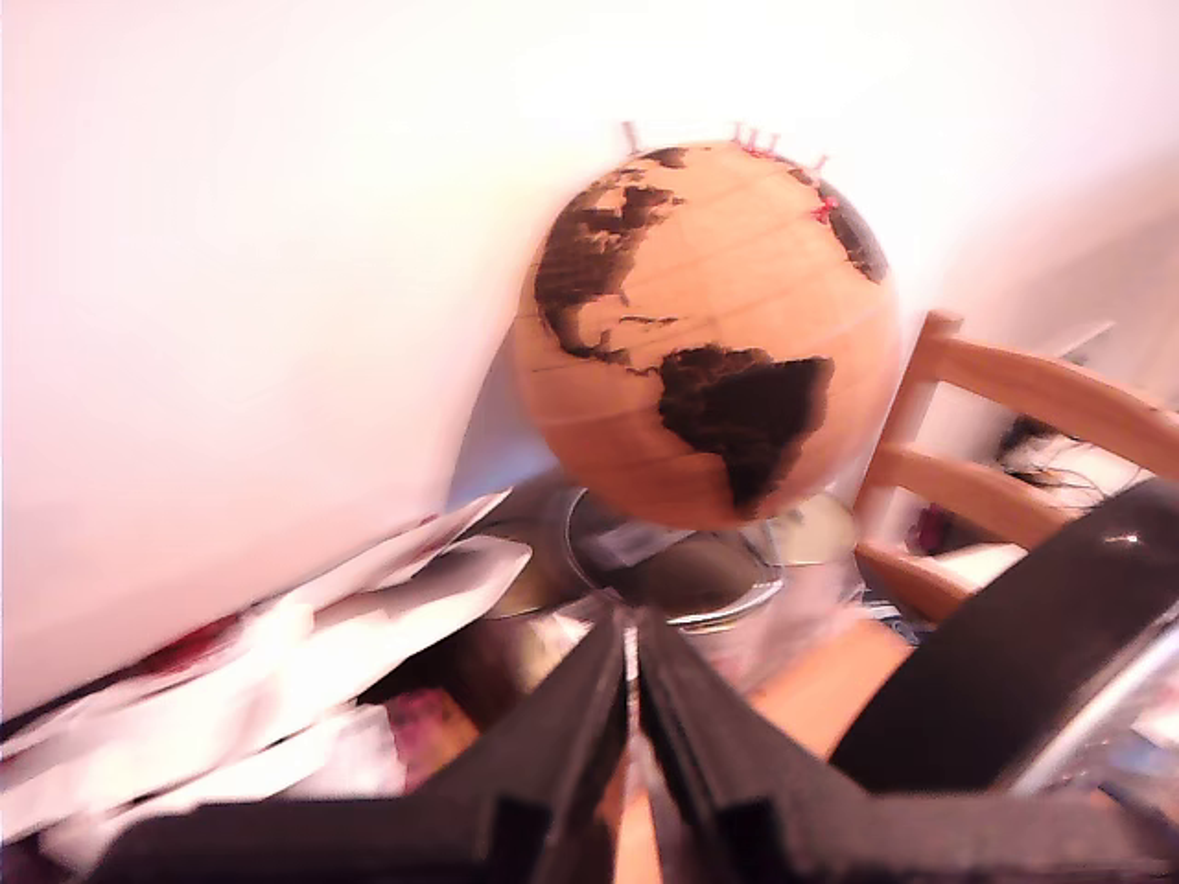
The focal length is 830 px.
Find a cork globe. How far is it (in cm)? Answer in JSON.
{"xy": [710, 330], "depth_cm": 43.5}
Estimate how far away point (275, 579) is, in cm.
60.7
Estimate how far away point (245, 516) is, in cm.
56.3
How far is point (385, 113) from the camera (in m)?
0.463
